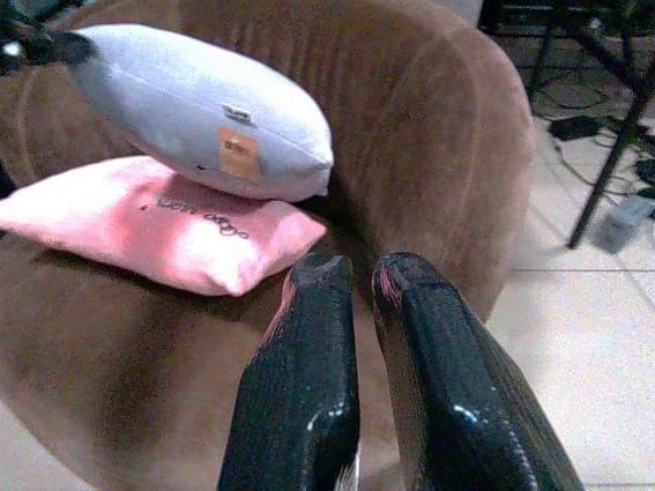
depth reading for pixel (x=448, y=14) ... 68.7 cm
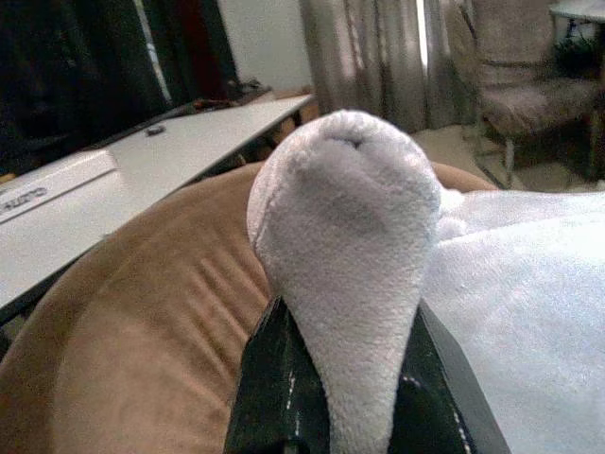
depth reading for pixel (x=229, y=222) ... 64.7 cm
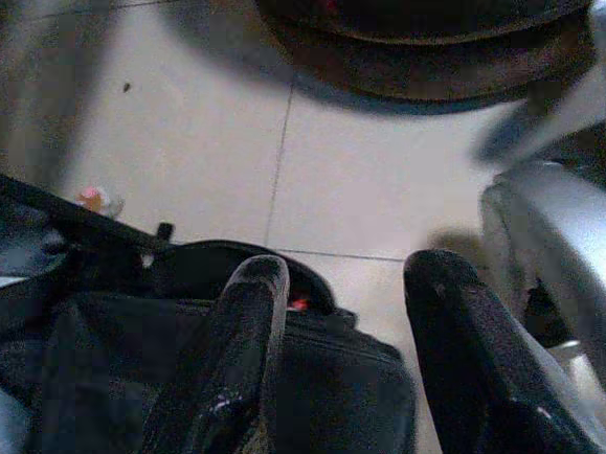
depth reading for pixel (x=491, y=364) ... 6.1 cm
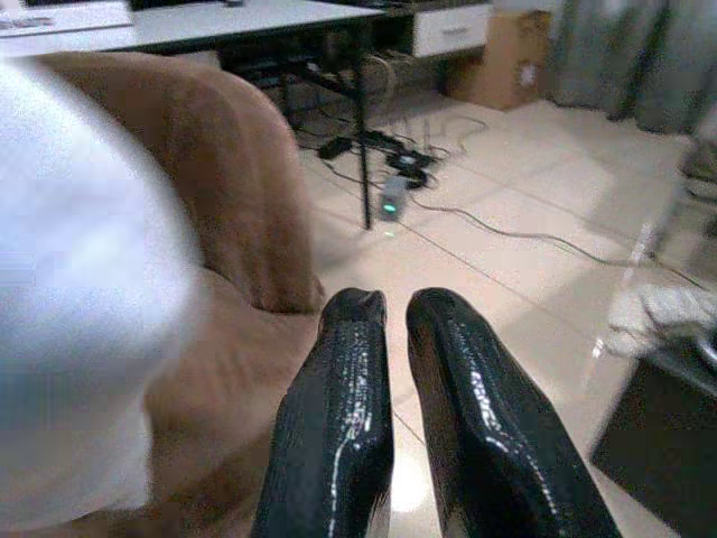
depth reading for pixel (x=303, y=315) ... 73.6 cm
